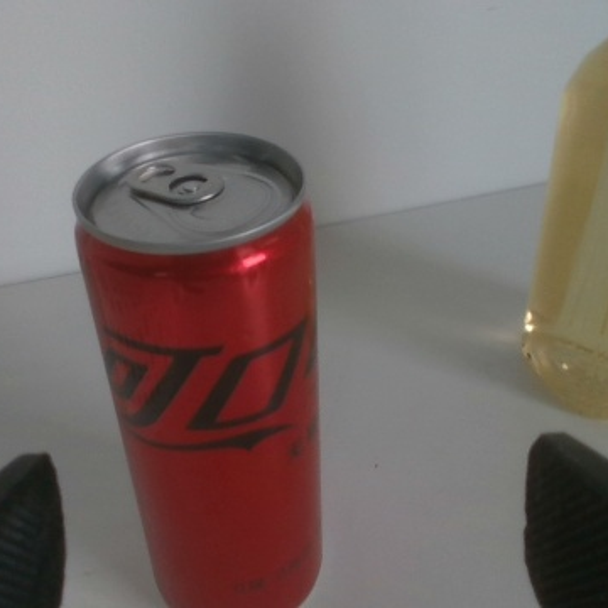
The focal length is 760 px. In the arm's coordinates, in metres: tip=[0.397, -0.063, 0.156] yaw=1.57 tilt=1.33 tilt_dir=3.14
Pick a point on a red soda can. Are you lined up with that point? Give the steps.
Red soda can: pixel (203, 365)
Where the gripper would land if lowered straight down: below the picture
Error right in the picture ≈ -0.019 m
Error up in the picture ≈ 0.051 m
Picture right, in the arm's axes = (cos(yaw), sin(yaw)) = (cos(1.57), sin(1.57)) = (0.001, 1.000)
Picture up, in the arm's axes = (-sin(yaw), cos(yaw)) = (-1.000, 0.001)
Move = error right × picture right + error up × picture up = -0.019 × (0.001, 1.000) + 0.051 × (-1.000, 0.001) = (-0.051, -0.019) m
Target = tip + move = (0.397, -0.063) + (-0.051, -0.019) = (0.346, -0.082) m
Distance to move = √((-0.051)² + (-0.019)²) = 0.054 m
Lined up (within 0.02 m)? 0.054 ≥ 0.02, so no
